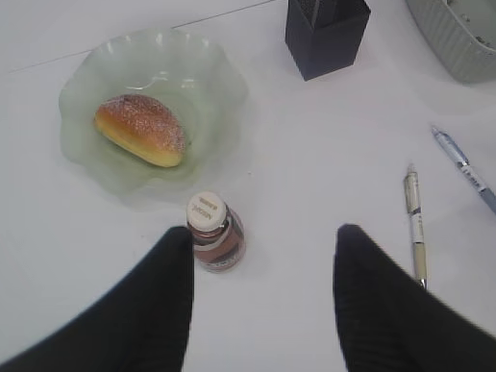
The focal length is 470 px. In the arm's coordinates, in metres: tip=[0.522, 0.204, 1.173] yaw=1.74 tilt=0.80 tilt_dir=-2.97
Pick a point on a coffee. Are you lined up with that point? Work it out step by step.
Coffee: pixel (213, 230)
Where the gripper would land, going straight down: (257, 330)
Gap right in the picture: about -0.037 m
Gap up in the picture: about 0.070 m
Picture right, in the arm's axes = (cos(yaw), sin(yaw)) = (cos(1.74), sin(1.74)) = (-0.168, 0.986)
Picture up, in the arm's axes = (-sin(yaw), cos(yaw)) = (-0.986, -0.168)
Move = gap right * picture right + gap up * picture up = -0.037 * (-0.168, 0.986) + 0.070 * (-0.986, -0.168) = (-0.063, -0.048) m
New position = tip + move = (0.522, 0.204) + (-0.063, -0.048) = (0.459, 0.156) m
Distance to move = sqrt((-0.063)^2 + (-0.048)^2) = 0.079 m
Lined up (within 0.02 m)? 0.079 >= 0.02, so no
